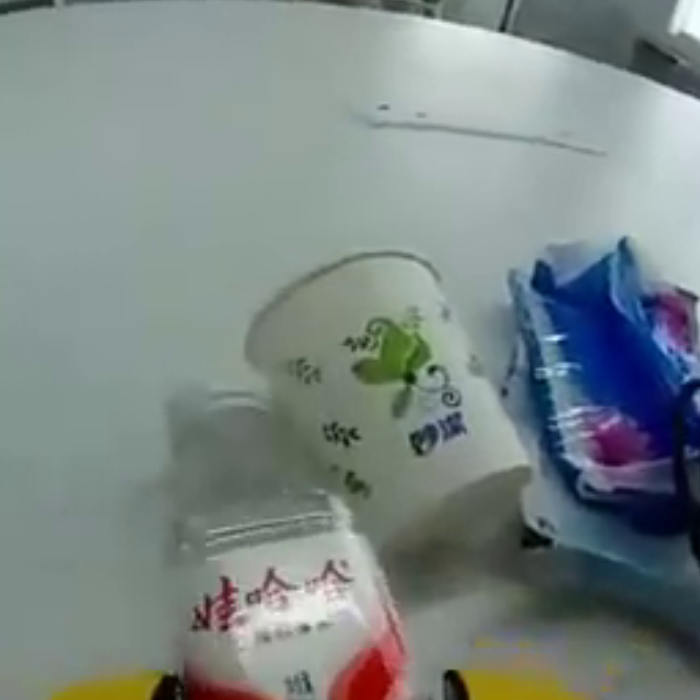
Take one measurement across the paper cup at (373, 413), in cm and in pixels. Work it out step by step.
True size ≈ 5.3 cm
Opposite edges: (311, 446), (473, 363)
Apparent size = √((473 − 311)² + (446 − 363)²) = 182 px
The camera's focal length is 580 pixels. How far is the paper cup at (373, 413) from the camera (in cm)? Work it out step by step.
Distance from the camera = focal length × true size ÷ apparent size = 580 × 5.3 ÷ 182 = 16.9 cm
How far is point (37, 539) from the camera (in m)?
0.171
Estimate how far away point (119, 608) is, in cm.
16.2
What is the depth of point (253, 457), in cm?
20.5
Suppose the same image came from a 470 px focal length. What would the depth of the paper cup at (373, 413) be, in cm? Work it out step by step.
Distance from the camera = focal length × true size ÷ apparent size = 470 × 5.3 ÷ 182 = 13.7 cm
